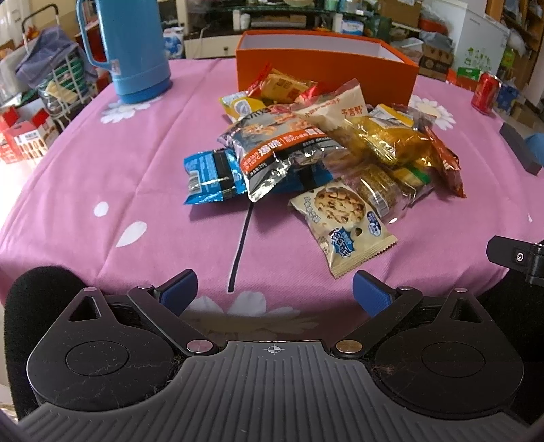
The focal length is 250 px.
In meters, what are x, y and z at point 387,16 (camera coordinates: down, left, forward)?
(-1.388, -0.771, 1.251)

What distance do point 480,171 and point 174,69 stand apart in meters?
0.695

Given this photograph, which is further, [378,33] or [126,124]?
[378,33]

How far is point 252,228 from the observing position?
23.6 cm

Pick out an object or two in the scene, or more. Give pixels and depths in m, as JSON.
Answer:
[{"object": "blue thermos", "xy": [129, 48], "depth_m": 0.335}, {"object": "open orange box", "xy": [326, 65], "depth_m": 0.314}, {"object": "cookie packet", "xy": [343, 224], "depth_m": 0.215}, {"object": "blue packet", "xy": [211, 177], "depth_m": 0.244}]

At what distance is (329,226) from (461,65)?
2.087 meters

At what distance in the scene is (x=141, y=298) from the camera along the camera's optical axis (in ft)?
0.277

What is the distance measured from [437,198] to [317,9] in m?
1.643

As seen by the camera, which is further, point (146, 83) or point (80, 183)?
point (146, 83)

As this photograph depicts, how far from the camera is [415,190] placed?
0.251 meters

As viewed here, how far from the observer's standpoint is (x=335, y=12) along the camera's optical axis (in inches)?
48.64

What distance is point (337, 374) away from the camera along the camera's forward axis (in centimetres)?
5.1

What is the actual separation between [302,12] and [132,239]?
1.776m

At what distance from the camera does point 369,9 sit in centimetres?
137.5

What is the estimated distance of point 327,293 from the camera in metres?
0.197

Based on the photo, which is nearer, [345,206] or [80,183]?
[345,206]

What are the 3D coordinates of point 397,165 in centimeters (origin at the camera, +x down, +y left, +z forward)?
(-5.6, -13.9, 26.9)

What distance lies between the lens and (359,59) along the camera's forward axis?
30.4 centimetres
